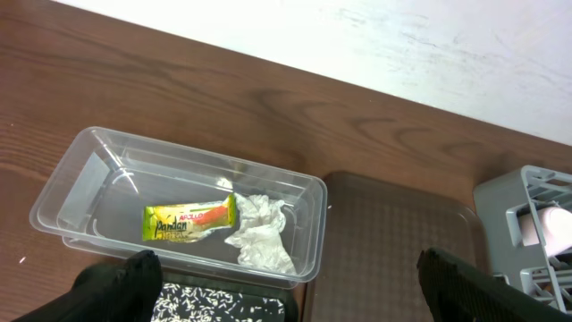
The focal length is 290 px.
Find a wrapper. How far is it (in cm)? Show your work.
Position in the image: (189, 222)
Endpoints: (141, 228), (236, 214)
Apparent size = √((236 - 141)² + (228 - 214)²) = 96 px
True size ≈ 13.1 cm
Distance from the camera = focal length × true size / apparent size = 290 × 13.1 / 96 = 39.6 cm
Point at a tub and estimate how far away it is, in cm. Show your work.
Position in the image: (68, 182)
Endpoints: (48, 179), (323, 237)
Apparent size = √((323 - 48)² + (237 - 179)²) = 281 px
True size ≈ 32.2 cm
Distance from the camera = focal length × true size / apparent size = 290 × 32.2 / 281 = 33.2 cm
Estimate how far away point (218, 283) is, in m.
0.400
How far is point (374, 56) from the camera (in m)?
0.561
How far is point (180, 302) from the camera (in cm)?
38.1
